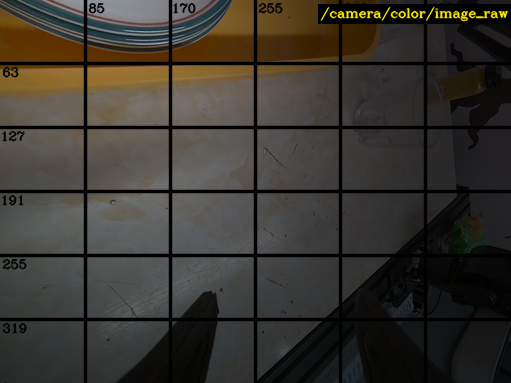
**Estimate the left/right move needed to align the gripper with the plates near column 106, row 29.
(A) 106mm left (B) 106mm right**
(A) 106mm left

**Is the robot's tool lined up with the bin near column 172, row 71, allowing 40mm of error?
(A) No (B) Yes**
(A) No

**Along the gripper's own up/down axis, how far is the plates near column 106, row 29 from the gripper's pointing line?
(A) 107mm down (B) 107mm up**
(B) 107mm up

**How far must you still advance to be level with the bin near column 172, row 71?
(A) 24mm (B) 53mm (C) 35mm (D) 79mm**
(D) 79mm

